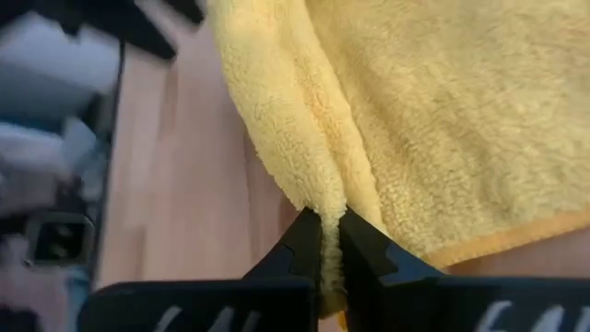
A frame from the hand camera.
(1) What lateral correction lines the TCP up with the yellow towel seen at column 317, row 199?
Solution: left 0.4 cm
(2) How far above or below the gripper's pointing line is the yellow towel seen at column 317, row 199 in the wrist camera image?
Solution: up 0.9 cm
